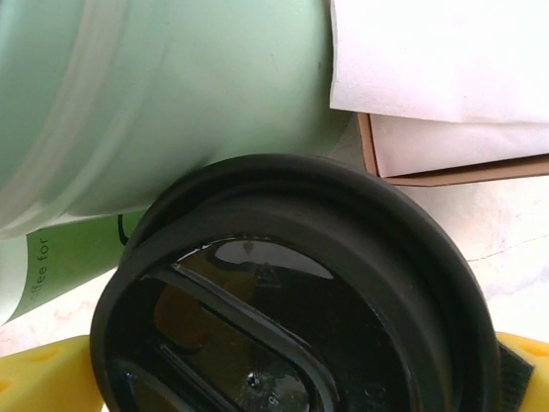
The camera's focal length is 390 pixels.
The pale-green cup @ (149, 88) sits 63 mm from the camera.
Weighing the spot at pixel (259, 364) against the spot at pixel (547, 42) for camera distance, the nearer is the spot at pixel (259, 364).
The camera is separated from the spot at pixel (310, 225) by 67 mm.
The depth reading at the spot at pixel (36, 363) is 78 mm.
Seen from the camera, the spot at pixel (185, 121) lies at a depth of 74 mm.
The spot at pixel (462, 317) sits 73 mm from the camera.
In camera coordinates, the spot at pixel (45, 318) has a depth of 273 mm.
